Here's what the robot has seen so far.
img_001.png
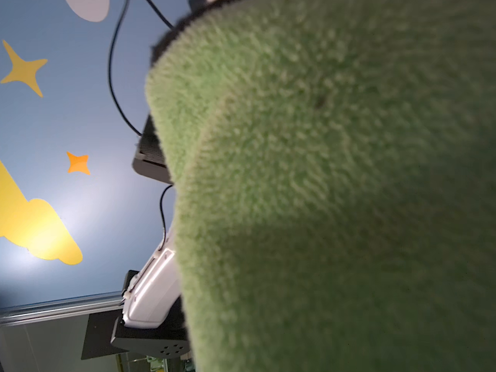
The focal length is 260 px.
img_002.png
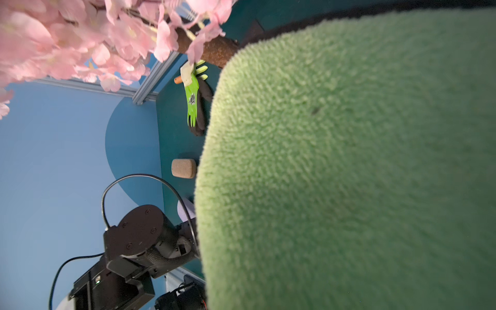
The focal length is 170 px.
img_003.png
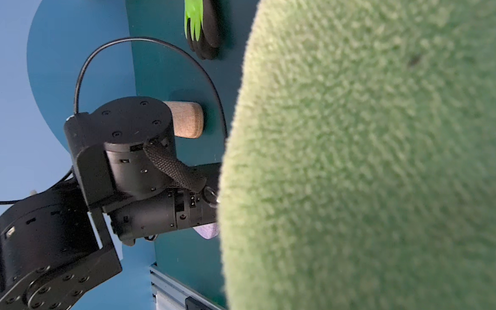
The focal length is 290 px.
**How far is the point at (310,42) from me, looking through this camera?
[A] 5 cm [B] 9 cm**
[A]

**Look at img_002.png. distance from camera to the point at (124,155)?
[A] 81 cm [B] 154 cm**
[A]

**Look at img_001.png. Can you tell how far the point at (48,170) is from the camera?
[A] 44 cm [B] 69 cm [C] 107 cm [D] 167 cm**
[B]

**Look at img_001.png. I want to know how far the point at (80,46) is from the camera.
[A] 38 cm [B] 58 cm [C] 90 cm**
[B]

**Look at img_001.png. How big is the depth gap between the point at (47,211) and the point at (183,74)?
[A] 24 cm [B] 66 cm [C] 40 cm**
[B]

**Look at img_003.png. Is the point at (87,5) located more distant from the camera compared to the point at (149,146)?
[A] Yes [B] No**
[A]

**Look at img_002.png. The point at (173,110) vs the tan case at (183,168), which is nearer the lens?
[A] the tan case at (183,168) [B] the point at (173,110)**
[A]

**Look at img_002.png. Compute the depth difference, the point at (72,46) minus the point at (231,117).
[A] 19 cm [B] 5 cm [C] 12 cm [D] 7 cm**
[C]

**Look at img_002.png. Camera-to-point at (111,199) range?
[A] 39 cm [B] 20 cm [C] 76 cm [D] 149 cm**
[C]

